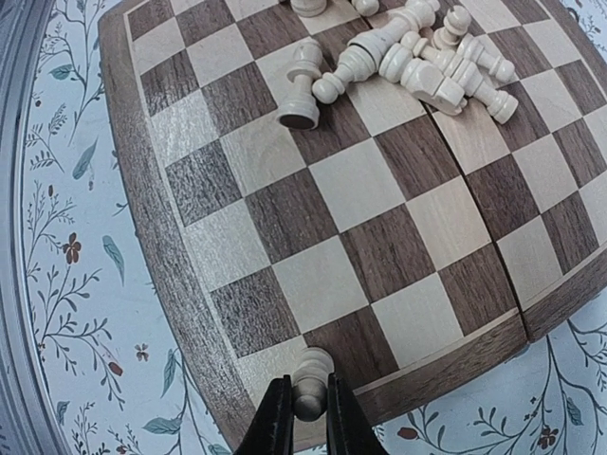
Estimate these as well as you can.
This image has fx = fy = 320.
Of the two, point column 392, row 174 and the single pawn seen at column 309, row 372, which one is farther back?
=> Point column 392, row 174.
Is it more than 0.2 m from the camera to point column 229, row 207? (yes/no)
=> No.
